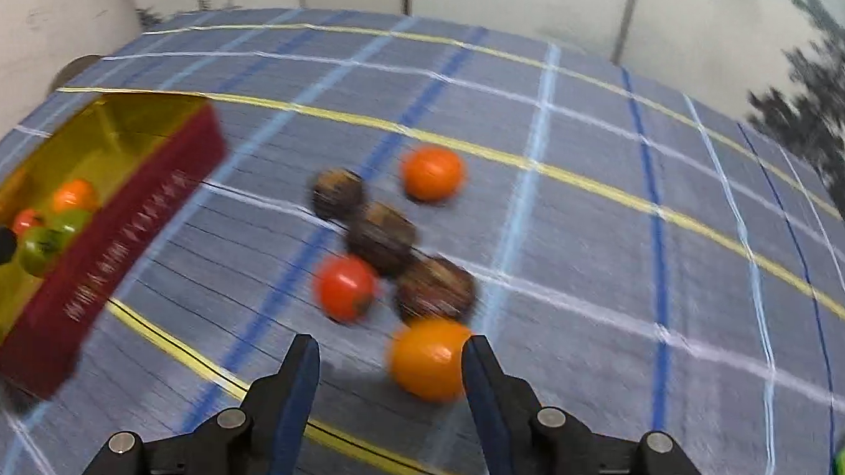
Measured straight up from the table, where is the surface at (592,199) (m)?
0.000

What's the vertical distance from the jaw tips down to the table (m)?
0.044

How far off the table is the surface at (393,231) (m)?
0.029

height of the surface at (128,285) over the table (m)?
0.000

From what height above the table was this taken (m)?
0.167

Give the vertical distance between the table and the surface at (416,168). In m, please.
0.024

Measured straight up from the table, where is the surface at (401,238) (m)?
0.027

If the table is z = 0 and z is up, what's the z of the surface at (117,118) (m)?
0.022

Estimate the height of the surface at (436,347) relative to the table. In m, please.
0.029

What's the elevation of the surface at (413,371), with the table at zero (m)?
0.026

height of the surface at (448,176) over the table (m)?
0.023

